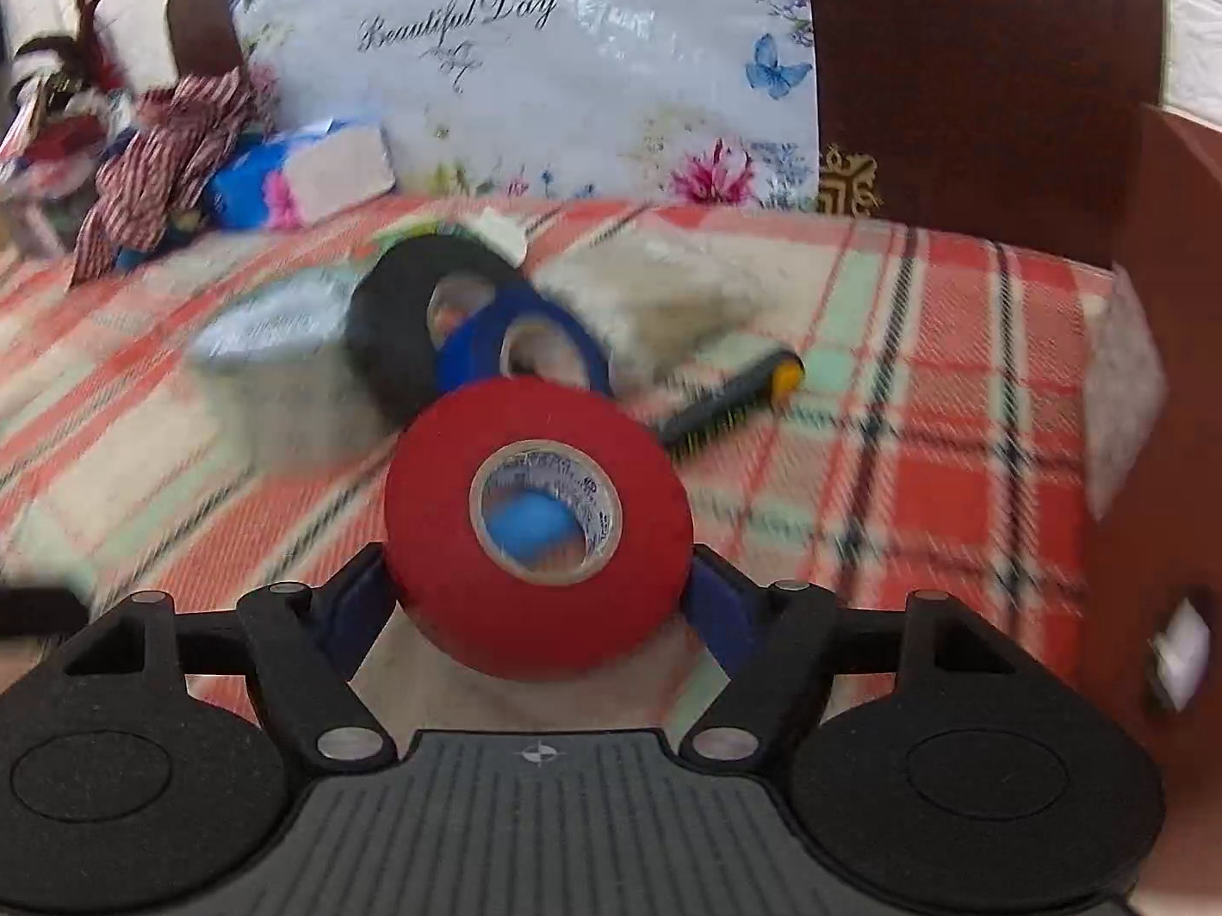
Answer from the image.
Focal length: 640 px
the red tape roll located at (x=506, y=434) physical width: 62 mm
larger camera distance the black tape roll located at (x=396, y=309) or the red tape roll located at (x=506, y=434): The black tape roll
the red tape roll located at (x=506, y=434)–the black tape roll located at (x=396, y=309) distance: 81 mm
